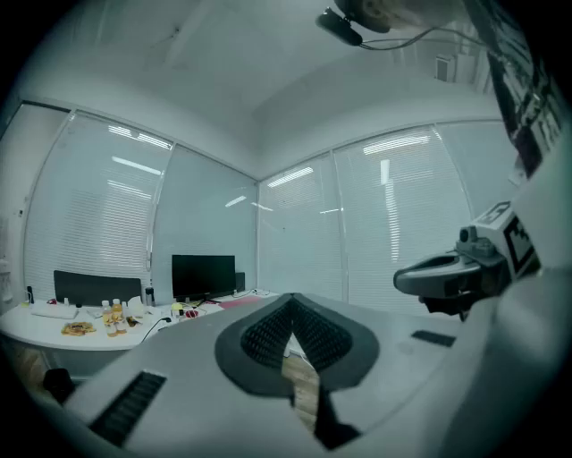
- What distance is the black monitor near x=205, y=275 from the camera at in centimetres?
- approximately 115 centimetres
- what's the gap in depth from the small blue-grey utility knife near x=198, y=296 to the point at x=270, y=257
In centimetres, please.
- This photo doesn't show any small blue-grey utility knife.
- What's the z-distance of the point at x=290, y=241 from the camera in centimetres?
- approximately 156 centimetres
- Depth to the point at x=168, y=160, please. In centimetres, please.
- approximately 102 centimetres
